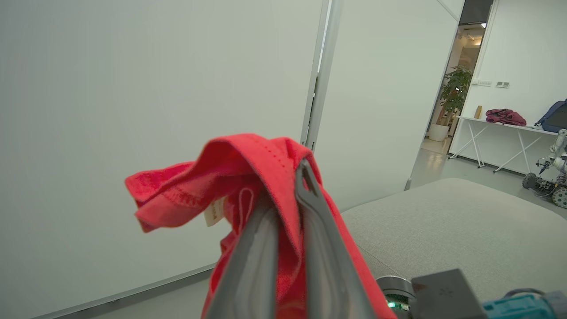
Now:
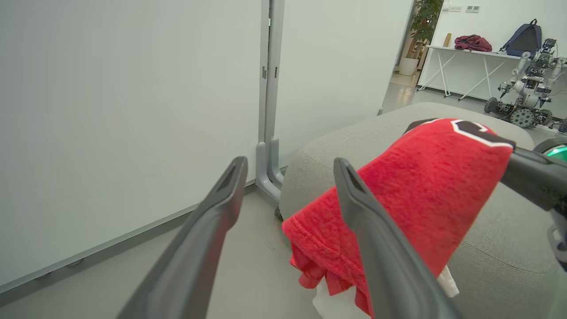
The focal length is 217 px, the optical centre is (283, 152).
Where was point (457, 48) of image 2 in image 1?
[488, 120]
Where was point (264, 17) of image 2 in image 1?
[308, 103]
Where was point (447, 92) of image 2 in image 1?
[481, 162]
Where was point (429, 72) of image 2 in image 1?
[460, 141]
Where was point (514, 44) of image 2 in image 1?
[550, 120]
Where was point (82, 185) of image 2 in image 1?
[140, 231]
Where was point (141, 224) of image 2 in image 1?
[176, 272]
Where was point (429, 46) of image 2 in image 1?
[460, 116]
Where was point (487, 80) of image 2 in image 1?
[524, 154]
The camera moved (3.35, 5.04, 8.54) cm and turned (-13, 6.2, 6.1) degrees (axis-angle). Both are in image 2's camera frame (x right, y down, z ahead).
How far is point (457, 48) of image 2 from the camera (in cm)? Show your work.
In image 1: (488, 120)
Lens distortion: too large to triangulate
Depth by eye ≈ 312.4 cm
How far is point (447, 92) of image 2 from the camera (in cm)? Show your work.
In image 1: (481, 162)
Lens distortion: too large to triangulate
Depth by eye ≈ 355.6 cm
